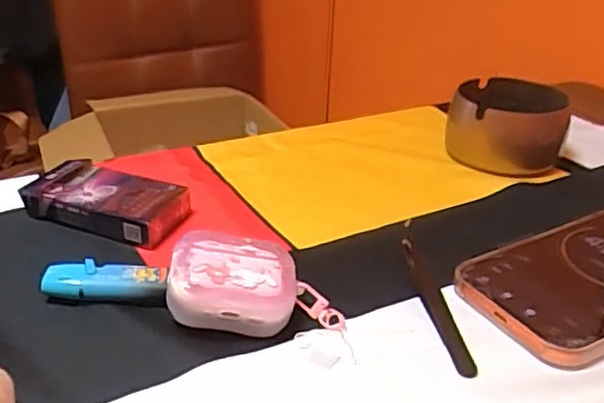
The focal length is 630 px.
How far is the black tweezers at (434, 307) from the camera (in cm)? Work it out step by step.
Edges: (403, 223), (472, 377)
Actual size parallel to the image plane ~ 9.5 cm
Size in the image = sqrt((472 - 403)**2 + (377 - 223)**2) = 169 px
Depth = focal length * actual size / size in the image = 630 * 9.5 / 169 = 35.4 cm
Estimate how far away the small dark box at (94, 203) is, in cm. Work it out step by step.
Edges: (34, 180), (183, 222)
Actual size parallel to the image plane ~ 10.2 cm
Size in the image = sqrt((183 - 34)**2 + (222 - 180)**2) = 155 px
Depth = focal length * actual size / size in the image = 630 * 10.2 / 155 = 41.5 cm
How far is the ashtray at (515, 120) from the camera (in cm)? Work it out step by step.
Edges: (445, 126), (569, 126)
Actual size parallel to the image plane ~ 9.6 cm
Size in the image = 569 - 445 = 124 px
Depth = focal length * actual size / size in the image = 630 * 9.6 / 124 = 48.8 cm
